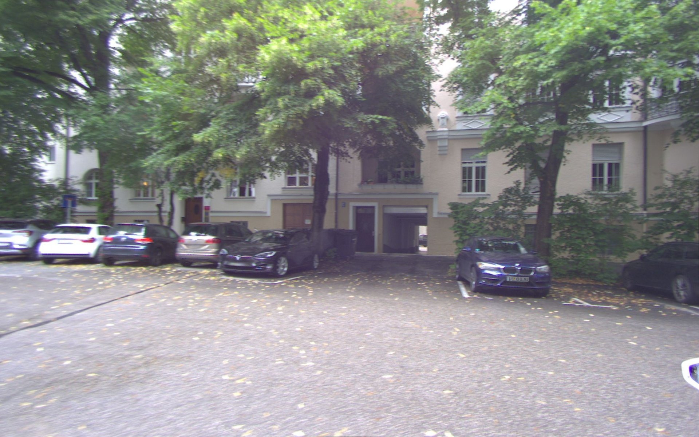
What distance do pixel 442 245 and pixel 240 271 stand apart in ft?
38.7

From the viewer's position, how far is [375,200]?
2018 centimetres

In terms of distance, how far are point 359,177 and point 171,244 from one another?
1086cm

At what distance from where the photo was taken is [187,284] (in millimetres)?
8369

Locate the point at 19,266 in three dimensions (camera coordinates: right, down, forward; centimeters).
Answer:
(-1043, 136, 1124)

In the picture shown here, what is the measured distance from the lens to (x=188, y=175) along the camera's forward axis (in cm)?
1229

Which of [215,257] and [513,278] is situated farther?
[215,257]

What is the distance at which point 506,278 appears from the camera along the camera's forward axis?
828cm

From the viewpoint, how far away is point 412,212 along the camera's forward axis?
23631 mm

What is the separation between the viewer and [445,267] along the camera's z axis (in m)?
14.0

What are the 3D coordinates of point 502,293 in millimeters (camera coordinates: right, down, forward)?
(3483, 1599, 8272)

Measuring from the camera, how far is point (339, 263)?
570 inches

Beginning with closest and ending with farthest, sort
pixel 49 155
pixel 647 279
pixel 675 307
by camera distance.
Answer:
pixel 675 307 → pixel 647 279 → pixel 49 155

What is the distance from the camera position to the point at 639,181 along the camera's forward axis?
17.1 m

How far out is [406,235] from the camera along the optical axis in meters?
29.4

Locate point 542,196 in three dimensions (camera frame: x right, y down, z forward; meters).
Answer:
(6.79, -0.83, 12.78)

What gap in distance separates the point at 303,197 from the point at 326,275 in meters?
11.0

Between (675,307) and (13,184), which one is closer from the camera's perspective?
(675,307)

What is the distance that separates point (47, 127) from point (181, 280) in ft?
68.9

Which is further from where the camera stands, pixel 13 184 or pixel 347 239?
pixel 13 184

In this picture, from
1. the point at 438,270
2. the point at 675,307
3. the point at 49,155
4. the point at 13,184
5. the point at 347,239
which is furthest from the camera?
the point at 49,155

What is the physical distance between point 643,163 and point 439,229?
990cm

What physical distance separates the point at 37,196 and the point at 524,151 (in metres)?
22.3
